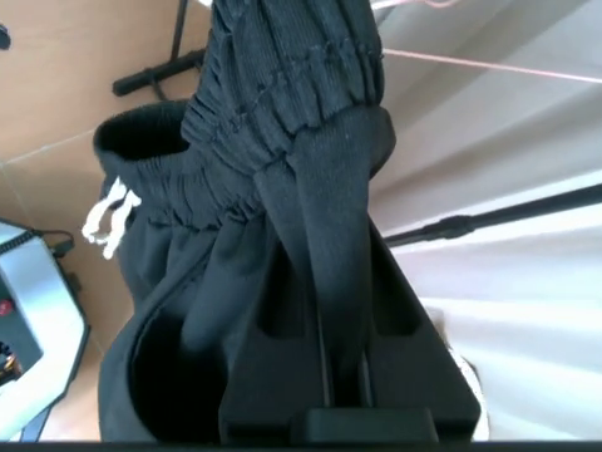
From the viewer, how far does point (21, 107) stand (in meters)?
1.126

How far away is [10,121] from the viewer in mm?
1107

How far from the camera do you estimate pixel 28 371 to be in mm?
856

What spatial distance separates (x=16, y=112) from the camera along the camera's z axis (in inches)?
44.05

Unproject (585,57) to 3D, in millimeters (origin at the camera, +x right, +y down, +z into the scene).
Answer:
(365, -217, 519)

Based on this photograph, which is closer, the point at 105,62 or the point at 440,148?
the point at 440,148

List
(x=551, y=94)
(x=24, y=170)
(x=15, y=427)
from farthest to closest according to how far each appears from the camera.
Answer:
(x=24, y=170) > (x=15, y=427) > (x=551, y=94)

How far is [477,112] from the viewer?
0.707 m

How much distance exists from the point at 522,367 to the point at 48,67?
150.7cm

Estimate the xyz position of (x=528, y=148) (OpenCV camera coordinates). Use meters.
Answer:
(0.371, -0.126, 0.659)

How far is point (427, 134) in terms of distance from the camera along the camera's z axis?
0.823 m

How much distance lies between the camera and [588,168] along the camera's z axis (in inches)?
21.93

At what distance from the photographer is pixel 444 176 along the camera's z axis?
0.873 meters

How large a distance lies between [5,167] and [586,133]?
4.333 ft

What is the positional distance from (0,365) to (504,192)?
44.88 inches

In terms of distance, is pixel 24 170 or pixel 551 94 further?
pixel 24 170

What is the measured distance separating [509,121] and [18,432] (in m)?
1.164

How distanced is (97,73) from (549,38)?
47.58 inches

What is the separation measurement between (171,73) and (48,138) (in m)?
0.426

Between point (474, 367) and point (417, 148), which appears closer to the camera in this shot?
point (417, 148)

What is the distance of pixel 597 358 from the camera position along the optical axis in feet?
2.355

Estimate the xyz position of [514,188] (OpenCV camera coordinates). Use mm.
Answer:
(358, -62, 678)

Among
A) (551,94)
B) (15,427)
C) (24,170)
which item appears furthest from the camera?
(24,170)
